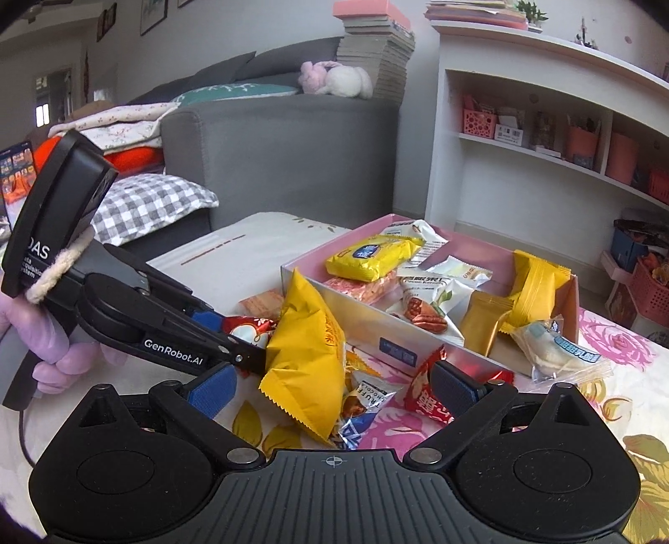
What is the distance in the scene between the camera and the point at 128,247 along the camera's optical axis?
392 millimetres

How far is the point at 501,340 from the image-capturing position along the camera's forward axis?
0.823 ft

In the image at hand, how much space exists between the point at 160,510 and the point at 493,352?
0.263 metres

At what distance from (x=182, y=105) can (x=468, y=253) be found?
0.736 metres

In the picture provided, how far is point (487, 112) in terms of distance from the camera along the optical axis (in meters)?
0.772

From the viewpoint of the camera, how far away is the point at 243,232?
1.476 feet

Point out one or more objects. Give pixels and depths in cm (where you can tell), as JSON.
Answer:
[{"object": "truffle packet", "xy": [368, 396], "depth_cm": 18.2}, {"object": "clear-wrapped white snack", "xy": [556, 351]}, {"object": "pink-lined box", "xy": [481, 255], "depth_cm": 34.3}, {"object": "grey sofa", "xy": [272, 147], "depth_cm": 61.0}, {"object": "big yellow bag", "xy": [309, 347], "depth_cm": 17.4}]

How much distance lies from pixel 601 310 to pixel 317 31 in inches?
61.95

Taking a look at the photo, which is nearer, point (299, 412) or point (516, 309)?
point (299, 412)

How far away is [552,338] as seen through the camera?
0.156 meters

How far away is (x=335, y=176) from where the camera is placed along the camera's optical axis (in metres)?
0.826

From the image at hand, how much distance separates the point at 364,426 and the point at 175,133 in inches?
24.41

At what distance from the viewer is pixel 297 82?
32.55 inches

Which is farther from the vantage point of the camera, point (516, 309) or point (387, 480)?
point (516, 309)

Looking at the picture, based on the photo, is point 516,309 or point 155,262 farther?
point 155,262

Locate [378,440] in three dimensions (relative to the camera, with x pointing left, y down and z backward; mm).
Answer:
(-27, 96, -181)

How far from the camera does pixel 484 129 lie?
80.8 cm

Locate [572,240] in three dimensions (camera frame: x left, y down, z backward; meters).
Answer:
(-0.892, -0.183, -0.915)
